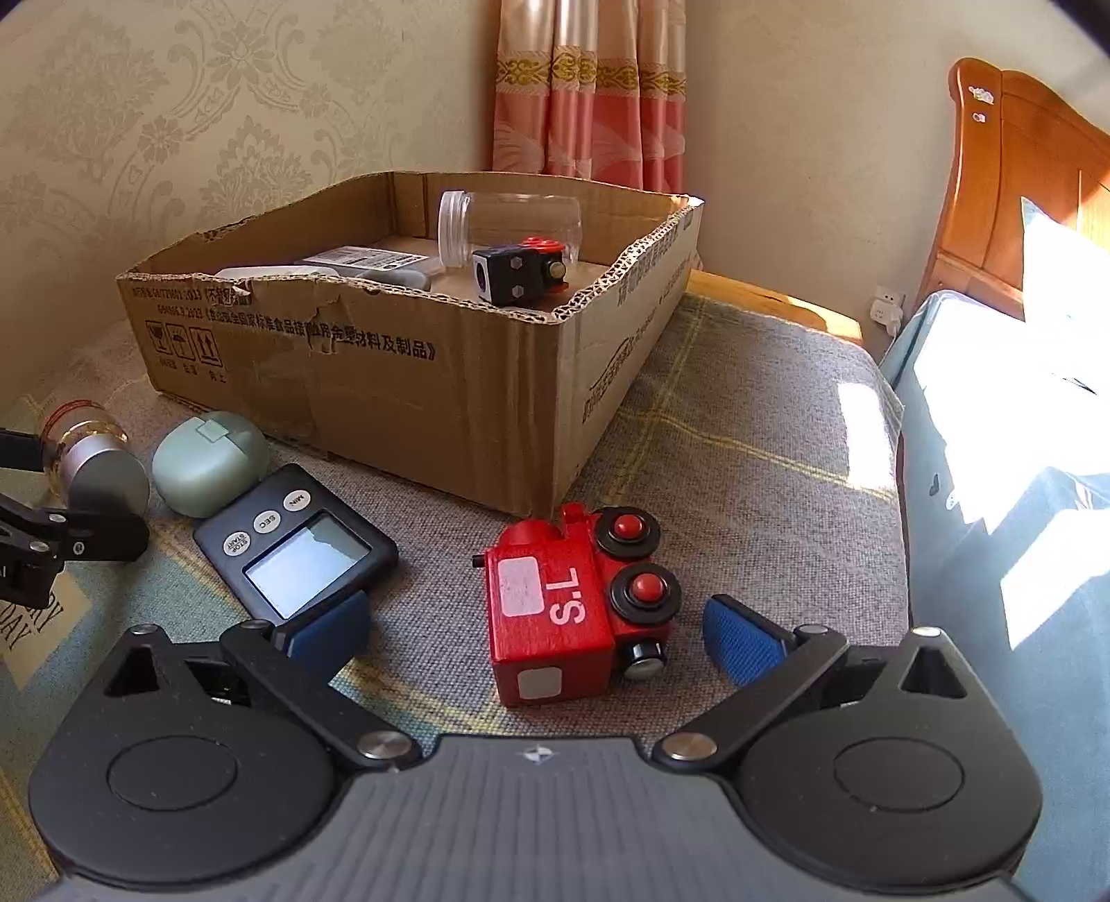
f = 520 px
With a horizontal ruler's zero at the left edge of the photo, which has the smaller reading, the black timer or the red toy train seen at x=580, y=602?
the black timer

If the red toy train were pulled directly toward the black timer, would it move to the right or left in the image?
left

